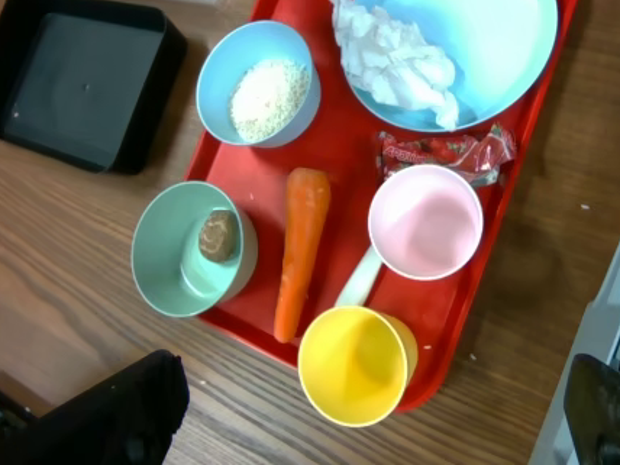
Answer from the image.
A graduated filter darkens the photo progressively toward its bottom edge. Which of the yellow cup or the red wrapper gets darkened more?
the yellow cup

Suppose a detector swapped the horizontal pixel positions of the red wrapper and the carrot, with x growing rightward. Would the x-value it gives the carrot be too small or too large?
too large

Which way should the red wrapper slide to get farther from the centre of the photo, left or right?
right

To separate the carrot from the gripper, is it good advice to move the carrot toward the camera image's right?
no

